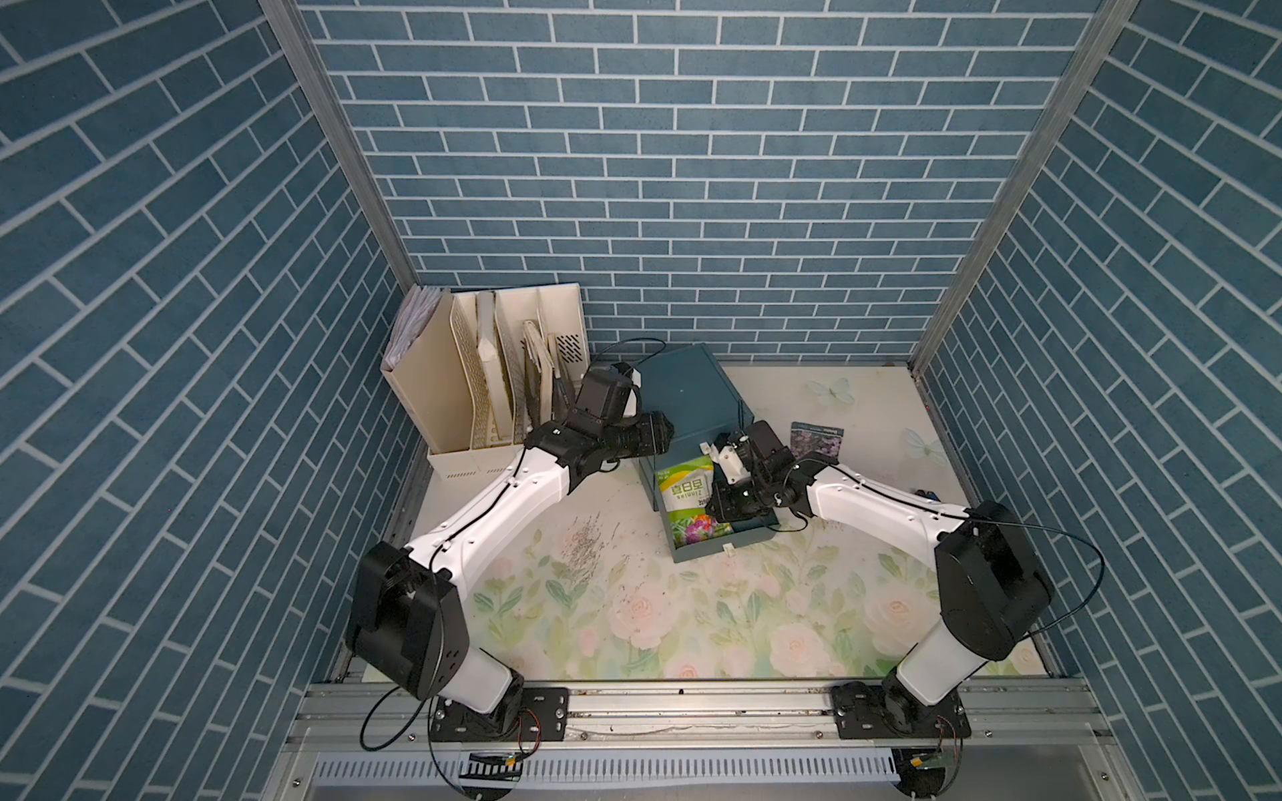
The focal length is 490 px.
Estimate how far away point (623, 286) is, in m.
1.096
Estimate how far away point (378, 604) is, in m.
0.434
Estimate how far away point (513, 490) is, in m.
0.521
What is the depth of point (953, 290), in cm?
109.5
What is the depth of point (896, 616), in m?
0.854
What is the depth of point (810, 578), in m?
0.899
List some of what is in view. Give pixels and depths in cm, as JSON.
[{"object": "white file organizer rack", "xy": [531, 355], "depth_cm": 96.1}, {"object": "white book in rack", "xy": [489, 346], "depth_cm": 88.9}, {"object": "beige folder with papers", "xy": [427, 367], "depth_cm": 96.8}]
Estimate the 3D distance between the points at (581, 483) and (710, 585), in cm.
40.0
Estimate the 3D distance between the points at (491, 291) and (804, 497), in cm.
72.8
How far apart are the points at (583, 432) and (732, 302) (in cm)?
61.5
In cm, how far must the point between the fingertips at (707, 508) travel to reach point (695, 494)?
3.4
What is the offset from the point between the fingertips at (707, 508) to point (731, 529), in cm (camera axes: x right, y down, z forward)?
3.9, 2.9, -3.3
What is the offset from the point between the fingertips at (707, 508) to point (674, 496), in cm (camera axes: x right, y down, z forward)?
-5.9, -2.0, 0.7
